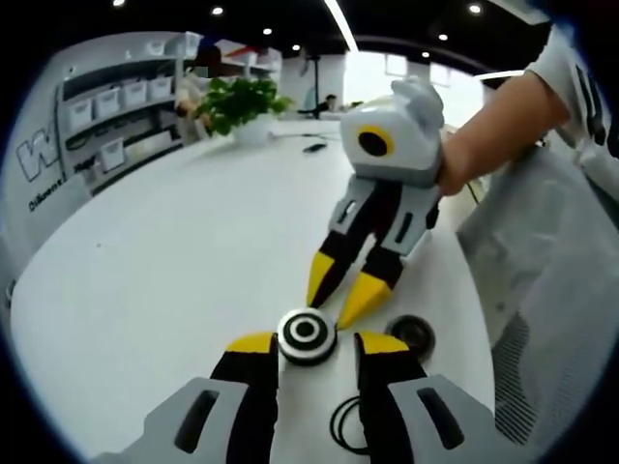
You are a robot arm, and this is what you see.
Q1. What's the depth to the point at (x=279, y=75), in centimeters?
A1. about 350.4 cm

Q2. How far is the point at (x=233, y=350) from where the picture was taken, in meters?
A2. about 0.078 m

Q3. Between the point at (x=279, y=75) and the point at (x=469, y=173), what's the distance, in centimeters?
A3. about 495.7 cm

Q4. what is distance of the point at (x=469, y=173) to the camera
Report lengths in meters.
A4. about 0.177 m

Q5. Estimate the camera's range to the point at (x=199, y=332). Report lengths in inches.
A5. about 5.7 in

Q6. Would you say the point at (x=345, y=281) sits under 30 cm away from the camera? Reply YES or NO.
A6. YES

